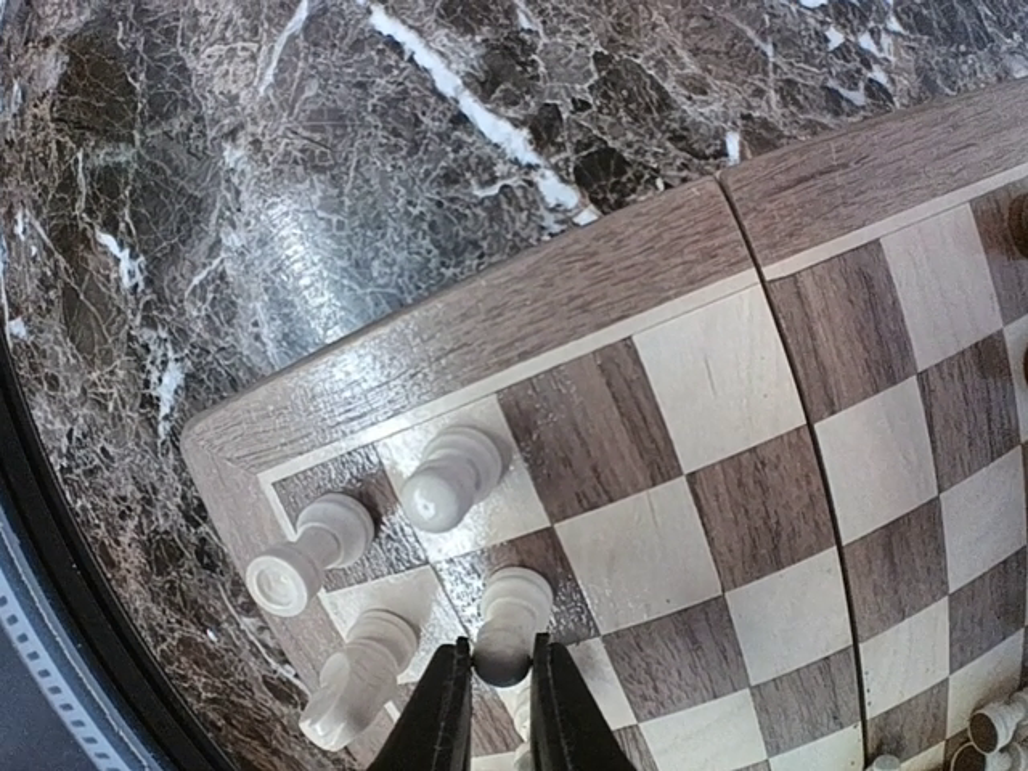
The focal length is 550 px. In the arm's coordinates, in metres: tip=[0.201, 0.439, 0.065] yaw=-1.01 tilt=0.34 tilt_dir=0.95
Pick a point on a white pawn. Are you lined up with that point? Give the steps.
White pawn: at (333, 526)
Going straight down, the gripper lands at: (526, 555)
Error right in the image: about -0.038 m
Error up in the image: about 0.020 m
Image right, in the arm's axes = (cos(yaw), sin(yaw)) = (cos(-1.01), sin(-1.01)) = (0.532, -0.847)
Image up, in the arm's axes = (-sin(yaw), cos(yaw)) = (0.847, 0.532)
Move = error right * image right + error up * image up = -0.038 * (0.532, -0.847) + 0.020 * (0.847, 0.532) = (-0.003, 0.043) m
New position = tip + move = (0.201, 0.439) + (-0.003, 0.043) = (0.198, 0.482) m
Length of the move = sqrt((-0.003)^2 + 0.043^2) = 0.043 m
Lined up (within 0.02 m)? 0.043 >= 0.02, so no
